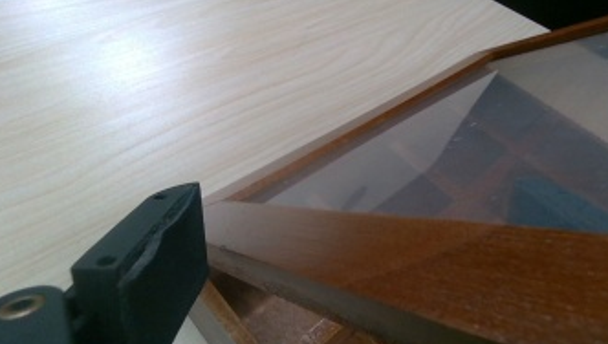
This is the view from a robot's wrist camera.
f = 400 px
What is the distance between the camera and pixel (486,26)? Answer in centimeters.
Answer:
About 46.6 cm
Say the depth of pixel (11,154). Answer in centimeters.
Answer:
About 24.4 cm
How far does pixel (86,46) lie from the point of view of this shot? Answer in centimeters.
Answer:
About 32.4 cm
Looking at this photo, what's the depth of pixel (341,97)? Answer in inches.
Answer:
About 13.0 in
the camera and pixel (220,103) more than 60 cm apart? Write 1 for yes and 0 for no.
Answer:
0
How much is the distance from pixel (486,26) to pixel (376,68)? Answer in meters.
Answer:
About 0.195 m
